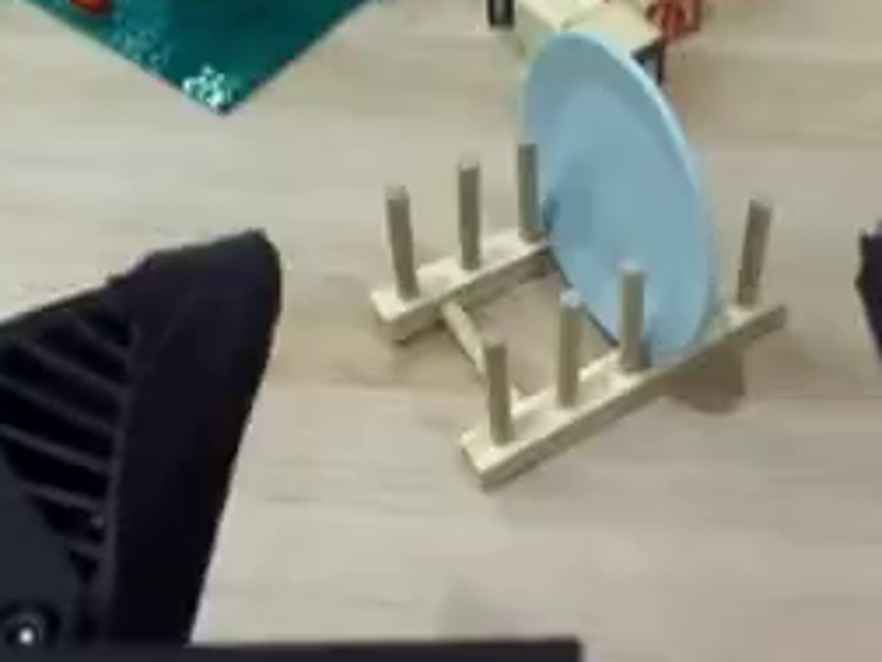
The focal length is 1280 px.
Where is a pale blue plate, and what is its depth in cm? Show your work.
Pixel: (621, 180)
Edges: (576, 32), (665, 360)
Span in pixels = sqrt((665 - 576)**2 + (360 - 32)**2) = 340 px
True span ~ 11.1 cm
Distance from the camera = focal length * true span / span in pixels = 1280 * 11.1 / 340 = 41.8 cm
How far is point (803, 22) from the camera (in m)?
0.581
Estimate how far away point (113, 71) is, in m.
0.561
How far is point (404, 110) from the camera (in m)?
0.543
